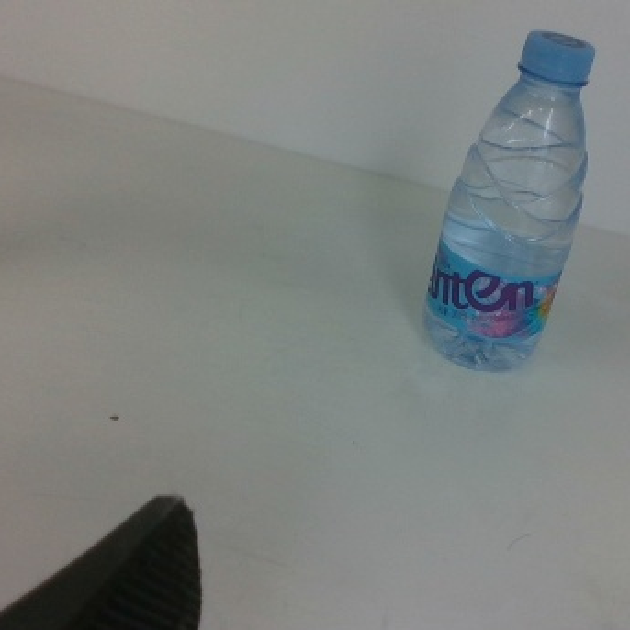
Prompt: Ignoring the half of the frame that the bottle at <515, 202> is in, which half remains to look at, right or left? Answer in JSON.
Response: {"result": "left"}

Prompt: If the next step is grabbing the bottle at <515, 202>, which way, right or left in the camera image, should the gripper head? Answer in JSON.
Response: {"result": "right"}

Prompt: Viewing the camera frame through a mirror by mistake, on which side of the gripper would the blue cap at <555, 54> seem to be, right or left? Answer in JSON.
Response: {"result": "left"}

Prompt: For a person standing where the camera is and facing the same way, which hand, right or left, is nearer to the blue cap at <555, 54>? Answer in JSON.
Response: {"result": "right"}

